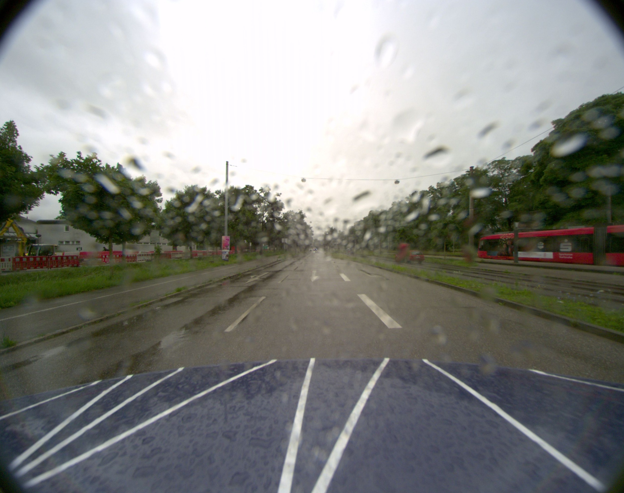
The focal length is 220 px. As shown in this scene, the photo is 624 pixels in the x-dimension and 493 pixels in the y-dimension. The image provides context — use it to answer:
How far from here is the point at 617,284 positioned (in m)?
10.00

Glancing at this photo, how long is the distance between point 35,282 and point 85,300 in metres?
1.38

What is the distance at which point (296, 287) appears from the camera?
938 centimetres

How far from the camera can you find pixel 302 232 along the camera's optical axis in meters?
66.4

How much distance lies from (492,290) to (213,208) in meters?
30.0

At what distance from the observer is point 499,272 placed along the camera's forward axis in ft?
50.8

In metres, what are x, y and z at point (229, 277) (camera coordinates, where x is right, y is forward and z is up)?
(-5.05, 13.17, -1.70)

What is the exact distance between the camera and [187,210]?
2721 cm

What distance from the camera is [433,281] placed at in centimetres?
924

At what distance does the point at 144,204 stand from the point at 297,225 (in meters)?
44.4

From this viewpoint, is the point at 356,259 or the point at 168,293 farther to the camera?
the point at 356,259

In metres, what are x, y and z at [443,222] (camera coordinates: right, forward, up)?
(13.30, 22.42, 2.67)

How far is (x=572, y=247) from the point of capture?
747 inches

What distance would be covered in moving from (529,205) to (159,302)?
50218 millimetres

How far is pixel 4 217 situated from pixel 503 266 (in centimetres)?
3204

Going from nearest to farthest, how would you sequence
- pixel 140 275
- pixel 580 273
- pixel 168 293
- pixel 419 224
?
pixel 168 293
pixel 140 275
pixel 580 273
pixel 419 224

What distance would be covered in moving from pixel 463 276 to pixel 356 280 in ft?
14.7

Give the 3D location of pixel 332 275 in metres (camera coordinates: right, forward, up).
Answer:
(1.16, 12.96, -1.60)

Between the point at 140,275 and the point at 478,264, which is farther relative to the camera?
the point at 478,264

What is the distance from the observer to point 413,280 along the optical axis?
1042cm

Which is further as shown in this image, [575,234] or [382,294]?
[575,234]

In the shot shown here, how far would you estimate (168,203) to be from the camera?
93.2 ft

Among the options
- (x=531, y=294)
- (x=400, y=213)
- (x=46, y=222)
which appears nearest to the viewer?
(x=531, y=294)
